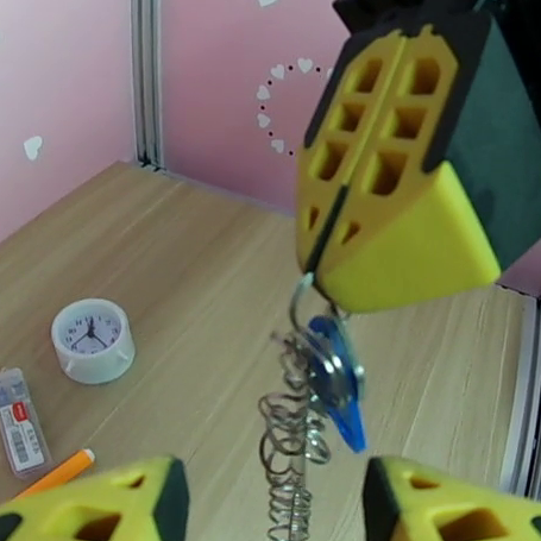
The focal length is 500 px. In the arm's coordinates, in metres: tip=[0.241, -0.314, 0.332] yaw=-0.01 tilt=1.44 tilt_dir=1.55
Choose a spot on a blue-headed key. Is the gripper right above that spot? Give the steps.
Blue-headed key: at (341, 389)
Where the gripper would land: below the image
Offset right in the image ≈ 0.013 m
Offset up in the image ≈ 0.023 m
Image right, in the arm's axes = (cos(yaw), sin(yaw)) = (cos(-0.01), sin(-0.01)) = (1.000, -0.010)
Image up, in the arm's axes = (-sin(yaw), cos(yaw)) = (0.010, 1.000)
Move = offset right × image right + offset up × image up = 0.013 × (1.000, -0.010) + 0.023 × (0.010, 1.000) = (0.013, 0.023) m
Target = tip + move = (0.241, -0.314) + (0.013, 0.023) = (0.254, -0.291) m
Length of the move = √(0.013² + 0.023²) = 0.026 m
Lined up (within 0.02 m)? 0.026 ≥ 0.02, so no
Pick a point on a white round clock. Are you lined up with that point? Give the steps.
White round clock: at (93, 339)
Where the gripper would land: below the image
Offset right in the image ≈ -0.173 m
Offset up in the image ≈ 0.290 m
Image right, in the arm's axes = (cos(yaw), sin(yaw)) = (cos(-0.01), sin(-0.01)) = (1.000, -0.010)
Image up, in the arm's axes = (-sin(yaw), cos(yaw)) = (0.010, 1.000)
Move = offset right × image right + offset up × image up = -0.173 × (1.000, -0.010) + 0.290 × (0.010, 1.000) = (-0.170, 0.292) m
Target = tip + move = (0.241, -0.314) + (-0.170, 0.292) = (0.071, -0.022) m
Length of the move = √((-0.170)² + 0.292²) = 0.338 m
Lined up (within 0.02 m)? 0.338 ≥ 0.02, so no
